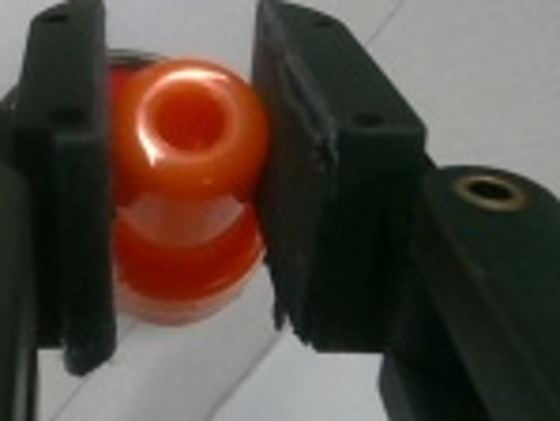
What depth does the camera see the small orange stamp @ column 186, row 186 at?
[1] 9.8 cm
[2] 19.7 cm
1
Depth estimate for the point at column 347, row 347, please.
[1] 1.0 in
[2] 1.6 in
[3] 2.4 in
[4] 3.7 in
4
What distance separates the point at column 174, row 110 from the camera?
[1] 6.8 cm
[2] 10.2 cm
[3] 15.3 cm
2
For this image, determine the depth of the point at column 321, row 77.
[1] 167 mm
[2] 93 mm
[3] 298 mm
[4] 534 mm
2
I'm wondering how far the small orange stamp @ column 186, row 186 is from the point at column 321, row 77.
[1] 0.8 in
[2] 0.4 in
1
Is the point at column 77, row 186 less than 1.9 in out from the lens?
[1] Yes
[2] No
2
